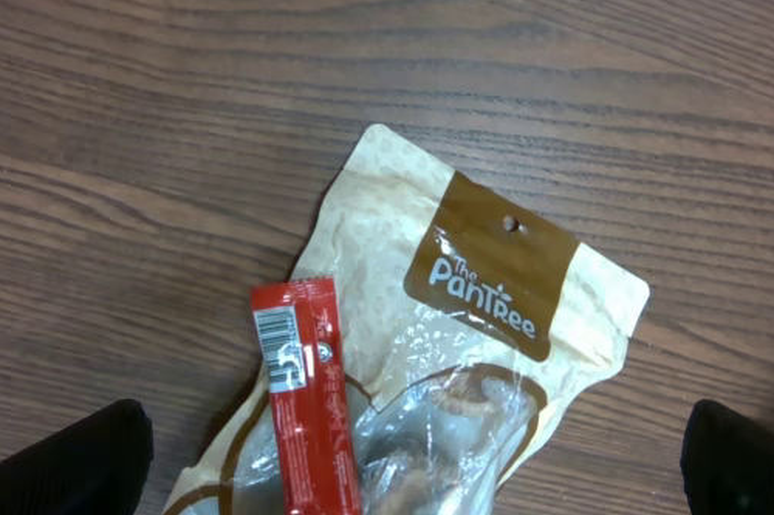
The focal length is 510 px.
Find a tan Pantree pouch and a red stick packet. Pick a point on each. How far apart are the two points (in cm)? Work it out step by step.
Tan Pantree pouch: pixel (491, 310), depth ≈ 20.7 cm
Red stick packet: pixel (294, 306), depth ≈ 19.9 cm
Offset across the image ≈ 7.9 cm
Depth offset = 20.7 - 19.9 = 0.8 cm
Total distance = √(offset across the image² + depth offset²) = √(7.9² + 0.8²) = 7.9 cm
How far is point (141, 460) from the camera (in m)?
0.094
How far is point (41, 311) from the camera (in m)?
0.207
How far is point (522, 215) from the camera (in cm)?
23.1
